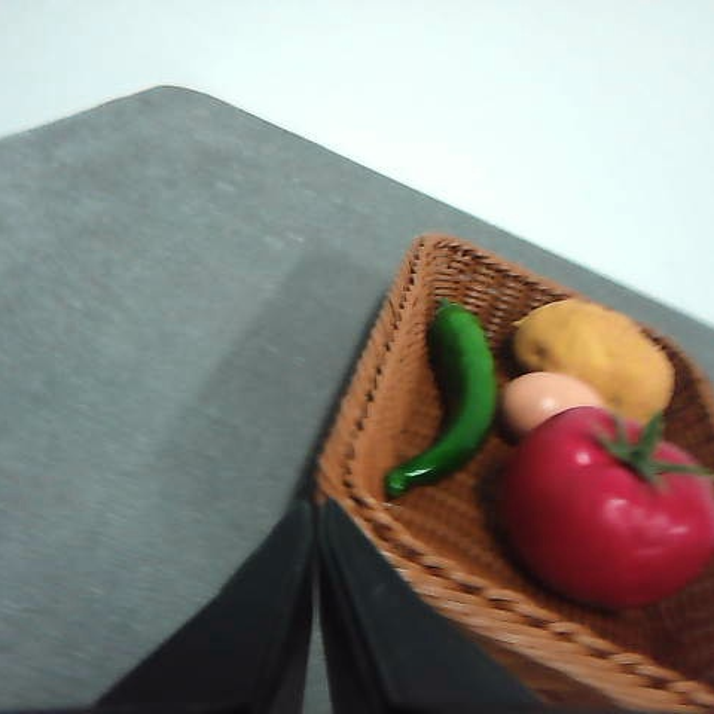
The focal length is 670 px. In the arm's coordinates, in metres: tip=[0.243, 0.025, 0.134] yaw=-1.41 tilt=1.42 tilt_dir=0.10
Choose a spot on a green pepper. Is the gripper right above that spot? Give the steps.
Green pepper: pixel (461, 357)
Going straight down, the gripper lands: below the image
Error right in the image ≈ 0.109 m
Error up in the image ≈ 0.228 m
Image right, in the arm's axes = (cos(yaw), sin(yaw)) = (cos(-1.41), sin(-1.41)) = (0.160, -0.987)
Image up, in the arm's axes = (-sin(yaw), cos(yaw)) = (0.987, 0.160)
Move = error right × image right + error up × image up = 0.109 × (0.160, -0.987) + 0.228 × (0.987, 0.160) = (0.242, -0.071) m
New position = tip + move = (0.243, 0.025) + (0.242, -0.071) = (0.485, -0.046) m
Distance to move = √(0.242² + (-0.071)²) = 0.252 m
Lined up (within 0.02 m)? 0.252 ≥ 0.02, so no
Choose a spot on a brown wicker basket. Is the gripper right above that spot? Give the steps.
Brown wicker basket: pixel (699, 650)
Going straight down, the gripper lands: below the image
Error right in the image ≈ 0.197 m
Error up in the image ≈ 0.086 m
Image right, in the arm's axes = (cos(yaw), sin(yaw)) = (cos(-1.41), sin(-1.41)) = (0.160, -0.987)
Image up, in the arm's axes = (-sin(yaw), cos(yaw)) = (0.987, 0.160)
Move = error right × image right + error up × image up = 0.197 × (0.160, -0.987) + 0.086 × (0.987, 0.160) = (0.116, -0.181) m
New position = tip + move = (0.243, 0.025) + (0.116, -0.181) = (0.359, -0.156) m
Distance to move = √(0.116² + (-0.181)²) = 0.215 m
Lined up (within 0.02 m)? 0.215 ≥ 0.02, so no
